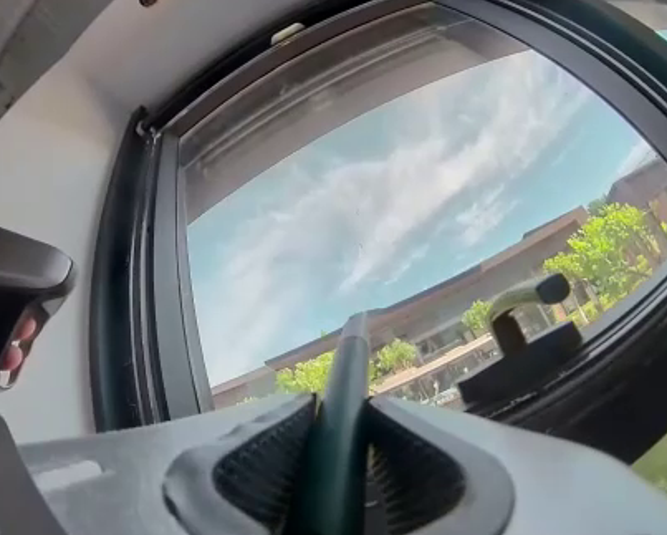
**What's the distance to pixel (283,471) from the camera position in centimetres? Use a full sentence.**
Pixel (283,471) appears at a camera distance of 7.2 cm.

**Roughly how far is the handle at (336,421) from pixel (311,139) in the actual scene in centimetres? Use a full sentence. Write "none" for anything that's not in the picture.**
The handle at (336,421) and pixel (311,139) are 50.3 cm apart.

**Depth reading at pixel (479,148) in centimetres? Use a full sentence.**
The depth at pixel (479,148) is 35.7 cm.

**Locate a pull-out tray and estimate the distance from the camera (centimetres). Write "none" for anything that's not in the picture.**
none

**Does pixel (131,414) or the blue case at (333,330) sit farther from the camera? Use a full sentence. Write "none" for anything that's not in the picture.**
none

